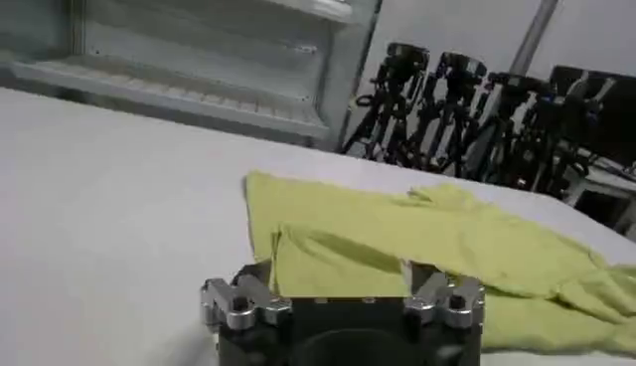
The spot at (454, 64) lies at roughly 1.246 m from the camera.
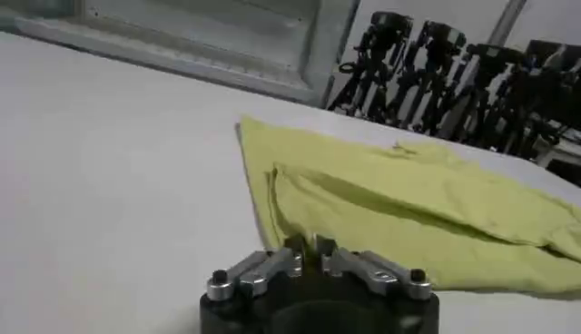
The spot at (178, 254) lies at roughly 0.191 m from the camera.
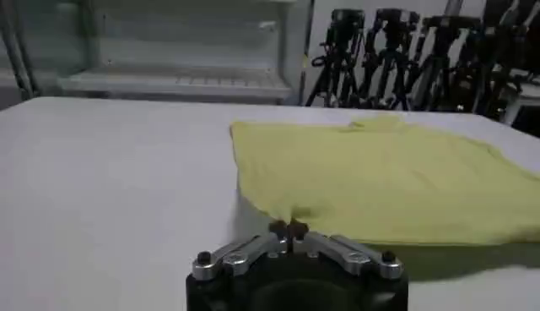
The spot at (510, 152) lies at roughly 0.578 m from the camera.
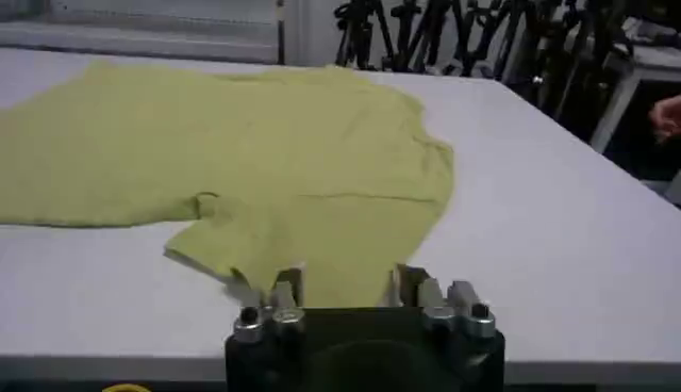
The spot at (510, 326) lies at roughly 0.211 m from the camera.
